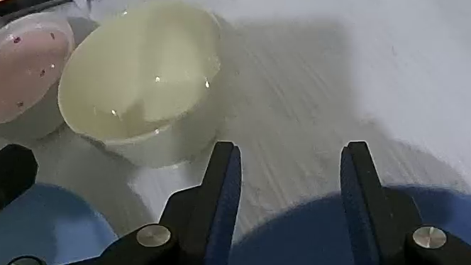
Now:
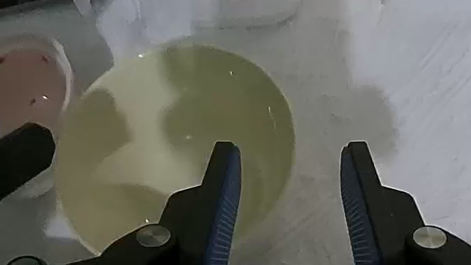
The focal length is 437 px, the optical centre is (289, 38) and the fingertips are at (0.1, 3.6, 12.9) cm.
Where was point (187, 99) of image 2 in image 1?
[158, 47]
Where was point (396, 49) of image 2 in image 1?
[324, 9]
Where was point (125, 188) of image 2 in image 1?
[114, 118]
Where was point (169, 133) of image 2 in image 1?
[146, 78]
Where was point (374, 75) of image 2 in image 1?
[307, 30]
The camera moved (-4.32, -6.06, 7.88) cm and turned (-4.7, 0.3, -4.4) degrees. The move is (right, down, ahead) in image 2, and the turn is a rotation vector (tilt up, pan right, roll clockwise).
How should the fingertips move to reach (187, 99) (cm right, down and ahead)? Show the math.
In image 1: (158, 47)
Lens distortion: small
Corrected for the turn = (158, 47) rotated by (4.7, -0.3, 4.4) degrees = (156, 1)
Disparity in y = 1 - 99 = -98 px
Pixels from centre = 1 - 38 = -37 px
Depth = (focal length · move down - pixels from centre · move ahead) / disparity = (437 · (-6.06) - (-37) · 7.88) / (-98) = (-2648.22 - (-291.56)) / (-98) = -2356.66 / (-98) = 24.0 cm
Right of the camera ≈ -5.8 cm
Down from the camera ≈ 3.5 cm
Offset = (right, down, depth) - fingertips = (-5.8, 3.5, 24.0) - (0.1, 3.6, 12.9) = (-5.9, -0.1, 11.1) cm
If I closed now, would that point be between the fingertips? no
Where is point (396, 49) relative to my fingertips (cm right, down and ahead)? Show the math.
In image 1: (324, 9)
Lens distortion: small
Corrected for the turn = (324, 9) rotated by (4.7, -0.3, 4.4) degrees = (326, -25)
Disparity in y = -25 - 49 = -74 px
Pixels from centre = -25 - 38 = -63 px
Depth = (focal length · move down - pixels from centre · move ahead) / disparity = (437 · (-6.06) - (-63) · 7.88) / (-74) = (-2648.22 - (-496.44)) / (-74) = -2151.78 / (-74) = 29.1 cm
Right of the camera ≈ 7.3 cm
Down from the camera ≈ 0.8 cm
Offset = (right, down, depth) - fingertips = (7.3, 0.8, 29.1) - (0.1, 3.6, 12.9) = (7.2, -2.8, 16.2) cm
If I closed now, would that point be between the fingertips? no
